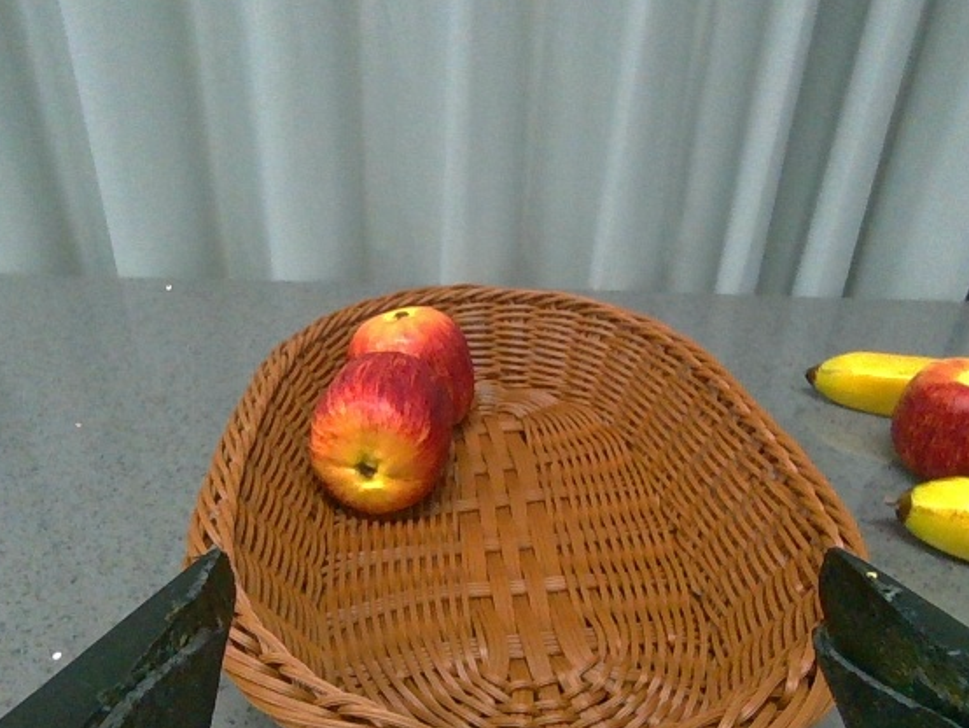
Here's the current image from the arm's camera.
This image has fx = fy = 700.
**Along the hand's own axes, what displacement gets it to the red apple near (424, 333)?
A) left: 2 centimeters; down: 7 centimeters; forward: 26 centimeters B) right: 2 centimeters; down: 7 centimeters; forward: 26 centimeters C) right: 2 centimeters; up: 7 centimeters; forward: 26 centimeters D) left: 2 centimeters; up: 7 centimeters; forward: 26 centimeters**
A)

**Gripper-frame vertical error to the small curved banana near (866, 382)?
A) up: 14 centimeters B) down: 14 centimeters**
B)

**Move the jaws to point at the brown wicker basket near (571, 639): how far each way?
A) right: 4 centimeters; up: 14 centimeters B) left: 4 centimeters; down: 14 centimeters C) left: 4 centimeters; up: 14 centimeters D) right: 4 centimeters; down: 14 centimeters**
D)

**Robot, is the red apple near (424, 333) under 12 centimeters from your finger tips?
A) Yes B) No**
B)

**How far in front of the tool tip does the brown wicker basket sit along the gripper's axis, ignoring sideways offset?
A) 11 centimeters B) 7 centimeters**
A)

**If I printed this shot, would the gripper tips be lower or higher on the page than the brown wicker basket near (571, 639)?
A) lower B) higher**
B)

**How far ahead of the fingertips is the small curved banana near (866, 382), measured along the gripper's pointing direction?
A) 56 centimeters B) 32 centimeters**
B)

